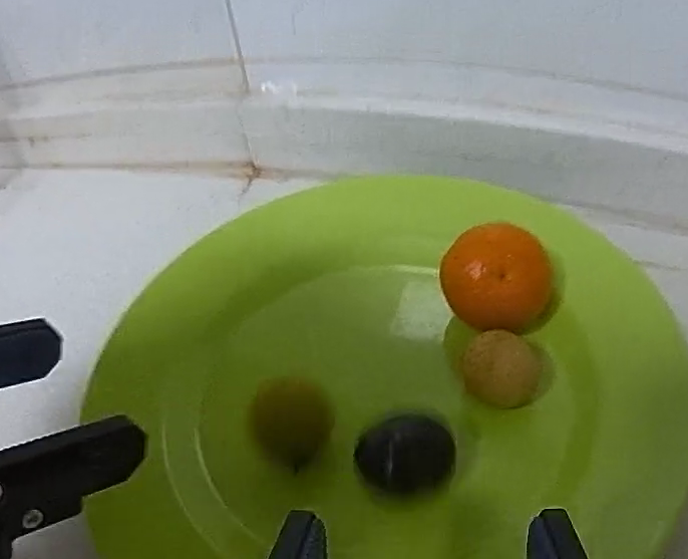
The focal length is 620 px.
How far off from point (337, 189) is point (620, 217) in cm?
13.2

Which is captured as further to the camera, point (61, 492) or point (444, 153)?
point (444, 153)

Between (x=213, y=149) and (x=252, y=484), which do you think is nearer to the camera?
(x=252, y=484)

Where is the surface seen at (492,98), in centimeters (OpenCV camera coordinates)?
(6.6, -8.4, 27.0)

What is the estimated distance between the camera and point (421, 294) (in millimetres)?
245

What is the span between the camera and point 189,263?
26.1 cm

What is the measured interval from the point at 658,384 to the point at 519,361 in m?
0.048

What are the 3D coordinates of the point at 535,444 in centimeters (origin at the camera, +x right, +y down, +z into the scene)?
(6.1, 5.3, 18.8)

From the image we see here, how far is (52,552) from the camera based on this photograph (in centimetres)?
19.2

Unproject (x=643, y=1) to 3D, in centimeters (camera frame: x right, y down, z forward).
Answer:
(11.5, -11.7, 21.1)

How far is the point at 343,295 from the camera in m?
0.250

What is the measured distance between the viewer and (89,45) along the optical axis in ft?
1.101

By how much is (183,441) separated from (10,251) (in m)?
0.208

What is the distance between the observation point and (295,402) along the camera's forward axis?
0.635 feet

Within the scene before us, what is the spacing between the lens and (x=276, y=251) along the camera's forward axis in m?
0.264

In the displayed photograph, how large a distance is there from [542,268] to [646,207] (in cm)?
9.3

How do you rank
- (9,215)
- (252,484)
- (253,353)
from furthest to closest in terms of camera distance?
(9,215), (253,353), (252,484)

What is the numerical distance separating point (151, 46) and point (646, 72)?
255mm

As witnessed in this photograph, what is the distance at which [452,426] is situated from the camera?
0.200 meters

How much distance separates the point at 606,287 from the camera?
21.6 cm

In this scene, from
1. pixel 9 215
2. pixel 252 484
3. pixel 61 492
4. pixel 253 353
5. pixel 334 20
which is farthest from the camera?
pixel 9 215

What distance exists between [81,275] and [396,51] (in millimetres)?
191

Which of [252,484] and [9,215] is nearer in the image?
[252,484]
